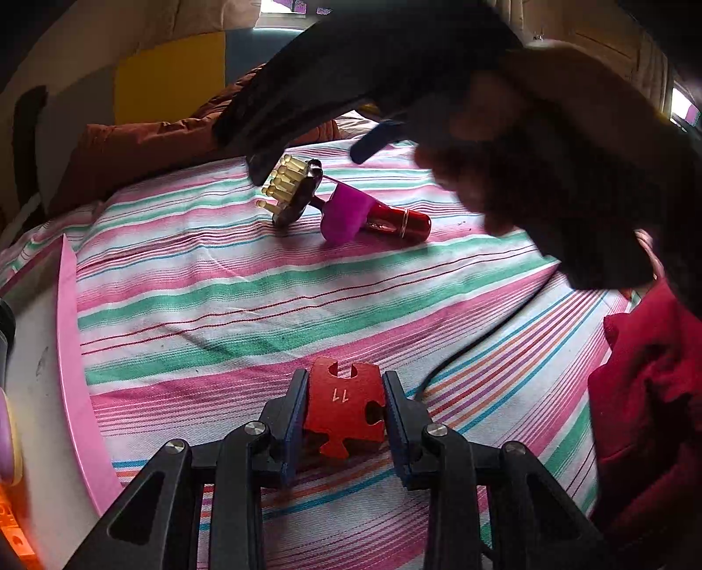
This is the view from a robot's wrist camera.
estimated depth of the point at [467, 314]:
0.17 meters
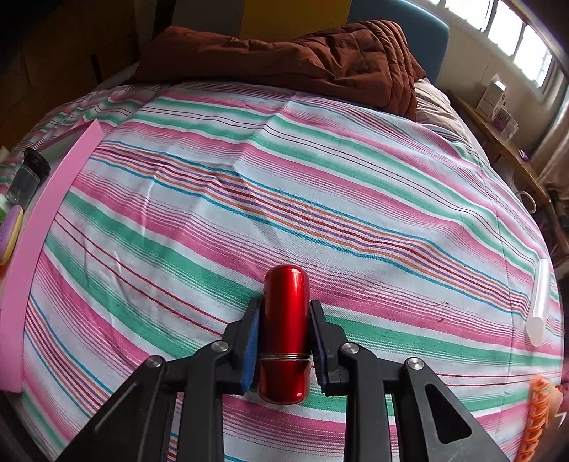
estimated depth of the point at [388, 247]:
0.15 meters
